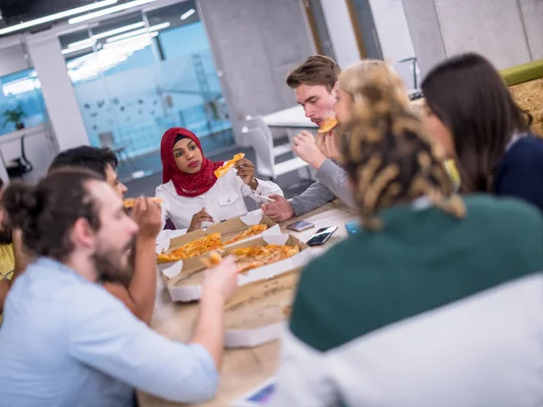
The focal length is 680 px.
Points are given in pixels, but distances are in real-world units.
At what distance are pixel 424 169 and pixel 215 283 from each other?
0.83 m

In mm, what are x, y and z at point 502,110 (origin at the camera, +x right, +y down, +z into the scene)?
(522, -210, 1543)

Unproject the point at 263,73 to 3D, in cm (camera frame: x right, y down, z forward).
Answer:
(-16, -252, 1323)

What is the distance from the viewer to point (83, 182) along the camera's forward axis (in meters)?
1.59

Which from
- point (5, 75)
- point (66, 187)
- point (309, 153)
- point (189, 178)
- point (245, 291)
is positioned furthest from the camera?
point (5, 75)

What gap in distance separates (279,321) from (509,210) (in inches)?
32.8

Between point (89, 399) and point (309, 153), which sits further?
point (309, 153)

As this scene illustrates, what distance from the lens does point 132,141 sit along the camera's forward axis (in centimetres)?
1357

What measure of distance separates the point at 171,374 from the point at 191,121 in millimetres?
12531

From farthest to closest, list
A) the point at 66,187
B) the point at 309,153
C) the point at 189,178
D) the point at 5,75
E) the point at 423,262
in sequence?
1. the point at 5,75
2. the point at 189,178
3. the point at 309,153
4. the point at 66,187
5. the point at 423,262

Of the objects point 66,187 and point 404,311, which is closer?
point 404,311

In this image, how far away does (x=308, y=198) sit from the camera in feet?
10.4

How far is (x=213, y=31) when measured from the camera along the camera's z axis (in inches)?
512

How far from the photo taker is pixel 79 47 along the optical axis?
13007 mm

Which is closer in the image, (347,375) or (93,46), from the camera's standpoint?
(347,375)

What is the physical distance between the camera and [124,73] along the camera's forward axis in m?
13.2

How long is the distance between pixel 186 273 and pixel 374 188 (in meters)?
1.55

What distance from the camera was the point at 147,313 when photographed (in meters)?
2.11

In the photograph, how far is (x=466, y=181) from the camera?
1.70 m

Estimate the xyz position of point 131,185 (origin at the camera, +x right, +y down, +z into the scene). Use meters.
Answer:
(-2.49, -0.32, 12.17)

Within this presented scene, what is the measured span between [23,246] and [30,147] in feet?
39.9

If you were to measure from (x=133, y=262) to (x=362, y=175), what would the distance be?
4.54 feet

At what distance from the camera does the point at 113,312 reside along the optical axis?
59.3 inches
